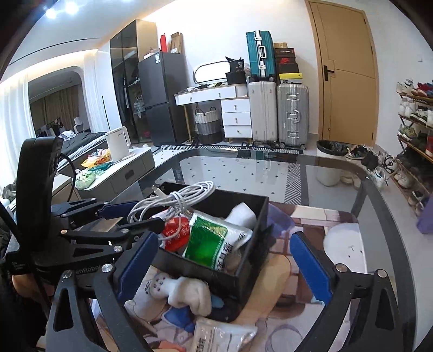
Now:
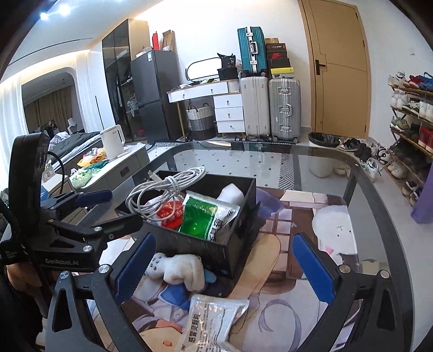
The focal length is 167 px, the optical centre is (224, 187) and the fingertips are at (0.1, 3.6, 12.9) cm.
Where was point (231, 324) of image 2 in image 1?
[238, 350]
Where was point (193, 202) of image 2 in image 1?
[201, 223]
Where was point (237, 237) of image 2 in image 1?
[248, 263]
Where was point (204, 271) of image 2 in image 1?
[211, 297]
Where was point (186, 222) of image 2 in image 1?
[193, 244]
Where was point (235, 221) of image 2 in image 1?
[247, 247]
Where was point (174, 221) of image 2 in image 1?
[180, 240]
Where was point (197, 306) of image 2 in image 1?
[203, 330]
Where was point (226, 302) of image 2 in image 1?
[233, 328]
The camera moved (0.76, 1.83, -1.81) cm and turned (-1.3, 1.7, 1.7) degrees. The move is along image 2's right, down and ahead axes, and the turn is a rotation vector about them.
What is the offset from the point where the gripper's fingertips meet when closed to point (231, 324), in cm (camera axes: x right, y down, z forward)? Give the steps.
Same point in image 1: (238, 350)
Lens distortion: too large to triangulate
Depth ≈ 12.4 cm
Right of the camera ≈ 0.7 cm
Down from the camera ≈ 13.7 cm
Offset = (right, down, depth) - fingertips = (0.7, 13.7, 12.4) - (0.1, 3.6, 12.9) = (0.6, 10.1, -0.5) cm
Would the fingertips close on that exact spot? no
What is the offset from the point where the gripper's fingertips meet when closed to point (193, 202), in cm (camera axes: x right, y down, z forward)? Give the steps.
Same point in image 1: (201, 223)
Lens distortion: small
Corrected for the turn = (201, 223) rotated by (1.3, -1.7, -1.7) degrees = (197, 220)
Shift in y = 220 - 202 = 18 px
Pixels from centre = 220 - 187 = 33 px
Depth = (focal length · move down - pixels from centre · move ahead) / shift = (167 · 1.83 - 33 · (-1.81)) / 18 = (305.61 - (-59.73)) / 18 = 365.34 / 18 = 20.3 cm
Right of the camera = (x - centre x) · depth / focal length = (193 - 224) · 20.3 / 167 = -3.8 cm
Down from the camera = (y - centre y) · depth / focal length = (202 - 187) · 20.3 / 167 = 1.8 cm
Offset = (right, down, depth) - fingertips = (-3.8, 1.8, 20.3) - (0.1, 3.6, 12.9) = (-3.9, -1.8, 7.4) cm
Would the fingertips close on that exact spot? no
